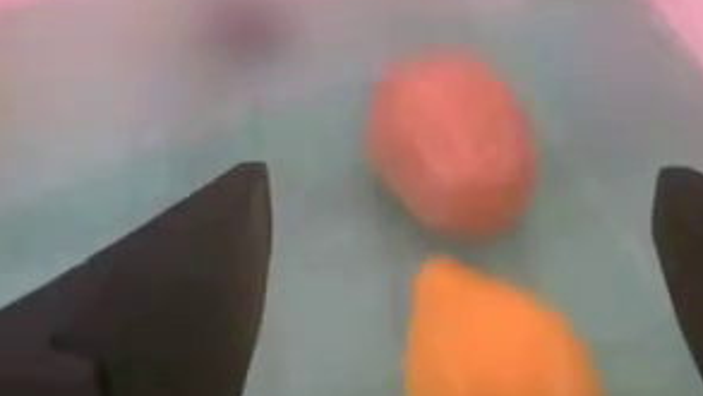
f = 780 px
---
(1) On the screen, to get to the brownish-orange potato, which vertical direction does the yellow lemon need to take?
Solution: up
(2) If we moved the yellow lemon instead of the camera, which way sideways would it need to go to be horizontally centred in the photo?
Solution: left
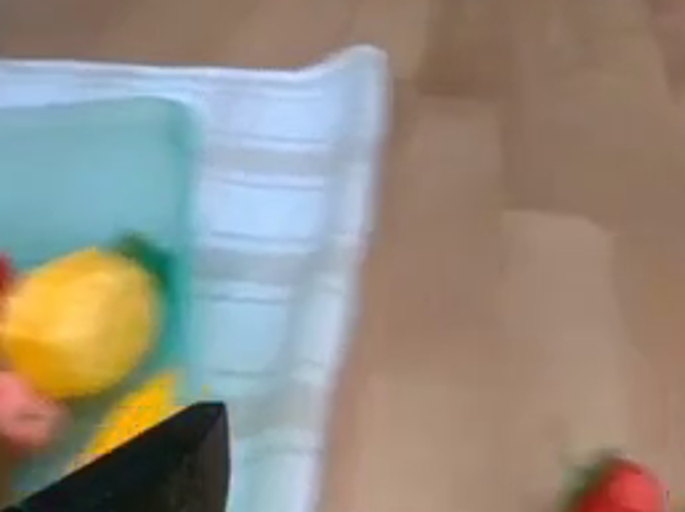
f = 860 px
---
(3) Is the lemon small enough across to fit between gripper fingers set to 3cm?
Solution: No
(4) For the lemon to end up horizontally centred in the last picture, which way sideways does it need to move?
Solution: right
